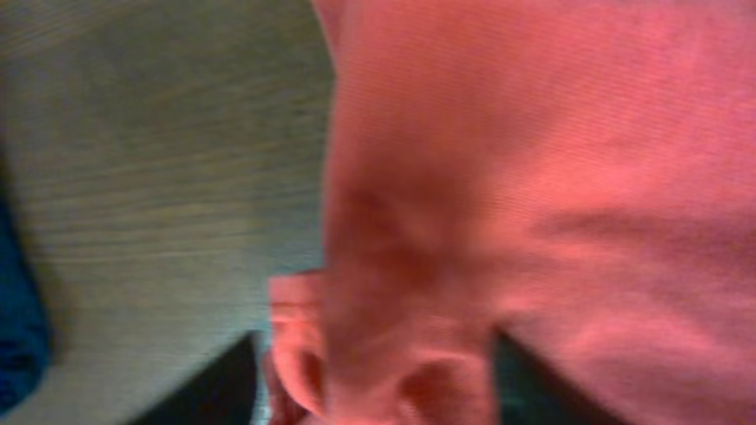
Prompt: Turning the picture 90 degrees clockwise into portrait, which half would hold the cloth located at (541,164), the top or bottom?
Response: bottom

Prompt: From the viewpoint of someone looking out from the camera, is the cloth located at (541,164) on their right or left?
Response: right

